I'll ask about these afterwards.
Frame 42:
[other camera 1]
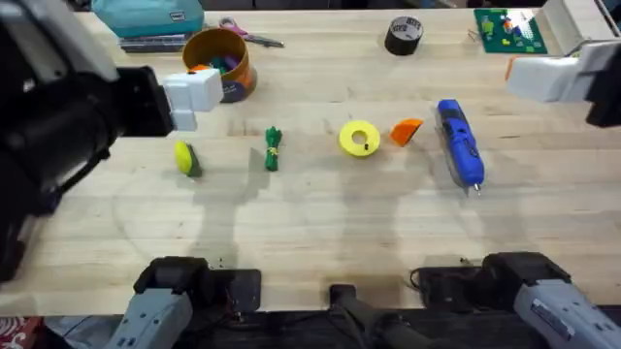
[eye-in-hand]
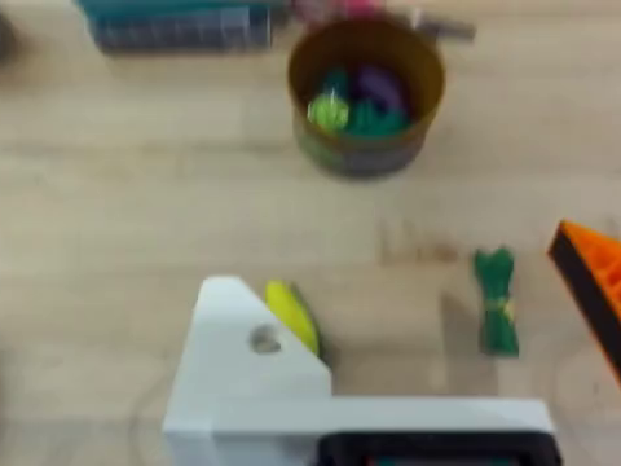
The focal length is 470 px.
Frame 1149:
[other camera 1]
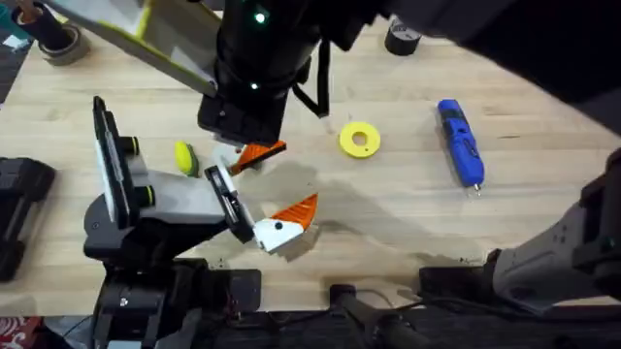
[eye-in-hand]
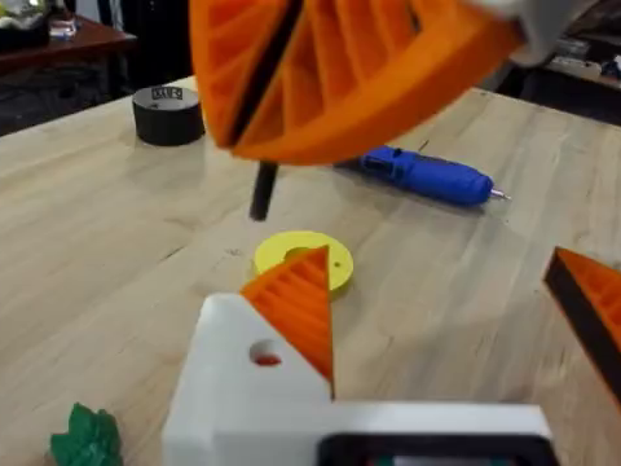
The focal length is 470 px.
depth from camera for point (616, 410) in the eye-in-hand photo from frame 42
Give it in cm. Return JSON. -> {"value_cm": 40.0}
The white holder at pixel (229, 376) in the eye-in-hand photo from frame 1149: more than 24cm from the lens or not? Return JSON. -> {"value": false}
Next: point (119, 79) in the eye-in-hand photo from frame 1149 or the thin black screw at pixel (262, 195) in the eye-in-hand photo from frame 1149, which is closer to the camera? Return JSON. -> {"value": "thin black screw at pixel (262, 195) in the eye-in-hand photo from frame 1149"}
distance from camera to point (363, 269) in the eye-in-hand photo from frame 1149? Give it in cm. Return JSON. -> {"value_cm": 44.5}
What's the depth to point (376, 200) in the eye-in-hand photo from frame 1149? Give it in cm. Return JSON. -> {"value_cm": 55.2}
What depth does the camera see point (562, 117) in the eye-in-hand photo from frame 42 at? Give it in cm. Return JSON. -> {"value_cm": 51.6}
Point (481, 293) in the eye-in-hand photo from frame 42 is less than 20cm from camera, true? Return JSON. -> {"value": false}
